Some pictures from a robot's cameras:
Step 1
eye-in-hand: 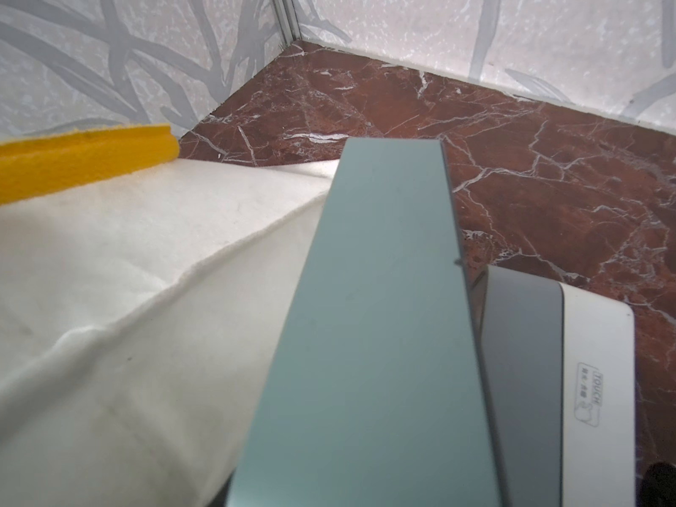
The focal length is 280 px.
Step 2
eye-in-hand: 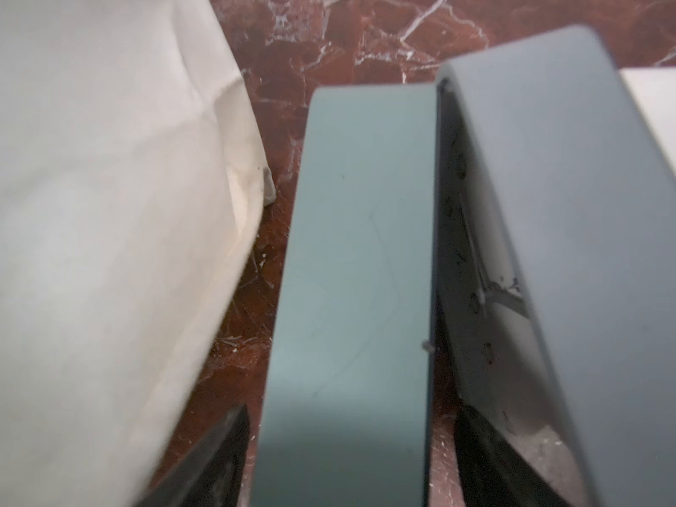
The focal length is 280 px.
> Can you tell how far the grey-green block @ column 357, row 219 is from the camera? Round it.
0.08 meters
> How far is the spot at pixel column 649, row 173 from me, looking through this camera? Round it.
0.07 meters
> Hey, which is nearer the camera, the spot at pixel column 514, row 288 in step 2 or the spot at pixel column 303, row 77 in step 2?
the spot at pixel column 514, row 288 in step 2
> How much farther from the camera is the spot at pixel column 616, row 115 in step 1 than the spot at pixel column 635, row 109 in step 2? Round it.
0.28 meters
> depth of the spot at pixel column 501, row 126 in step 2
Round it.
0.08 meters
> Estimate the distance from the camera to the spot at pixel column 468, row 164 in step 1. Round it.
0.34 meters
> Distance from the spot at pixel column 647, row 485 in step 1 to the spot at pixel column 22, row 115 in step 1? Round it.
0.71 meters
